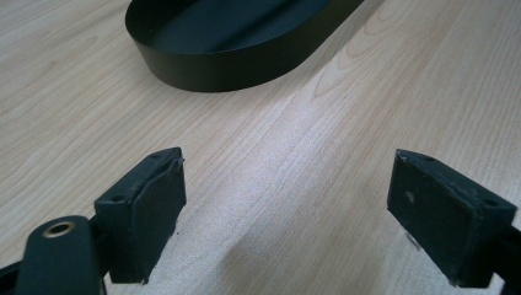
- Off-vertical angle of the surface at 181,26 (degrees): 88°
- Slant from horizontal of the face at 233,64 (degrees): 85°
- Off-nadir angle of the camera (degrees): 36°
